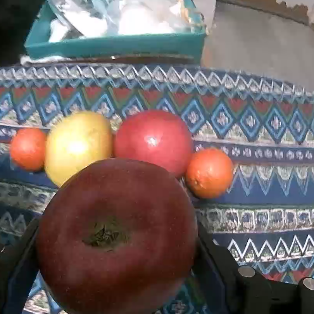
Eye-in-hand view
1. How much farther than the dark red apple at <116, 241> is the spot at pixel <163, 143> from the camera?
12.6 cm
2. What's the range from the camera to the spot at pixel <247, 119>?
28.1 cm
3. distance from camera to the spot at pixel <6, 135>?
25.8 cm
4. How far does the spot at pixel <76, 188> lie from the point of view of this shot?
7.9 cm
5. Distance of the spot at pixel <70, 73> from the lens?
28.8 cm
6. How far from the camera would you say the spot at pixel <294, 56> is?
100.5 cm
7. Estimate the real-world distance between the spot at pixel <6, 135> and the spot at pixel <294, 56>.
127.3 cm
